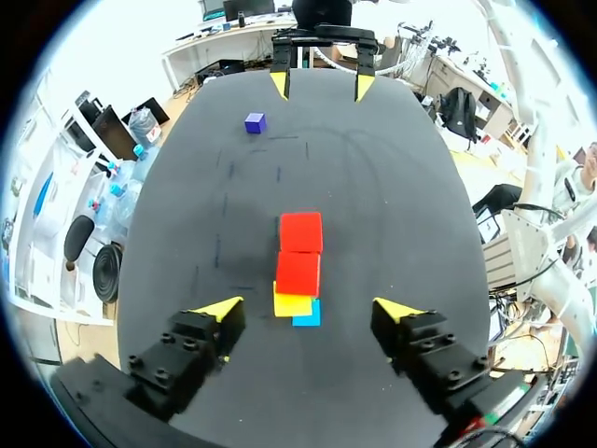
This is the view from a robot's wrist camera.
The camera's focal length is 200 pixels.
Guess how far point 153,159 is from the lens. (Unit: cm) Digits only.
81.6
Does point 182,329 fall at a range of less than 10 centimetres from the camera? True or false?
true
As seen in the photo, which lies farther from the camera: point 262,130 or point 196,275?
point 262,130
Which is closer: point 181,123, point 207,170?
point 207,170
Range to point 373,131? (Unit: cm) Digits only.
36.0
